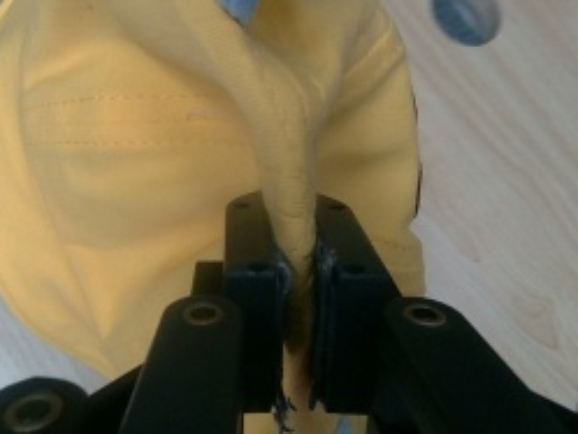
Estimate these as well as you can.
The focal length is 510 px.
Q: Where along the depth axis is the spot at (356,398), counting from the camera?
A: 8.3 centimetres
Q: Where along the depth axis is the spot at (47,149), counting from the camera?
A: 13.8 centimetres
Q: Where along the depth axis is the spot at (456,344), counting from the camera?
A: 6.8 centimetres
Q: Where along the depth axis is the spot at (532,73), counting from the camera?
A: 34.3 centimetres
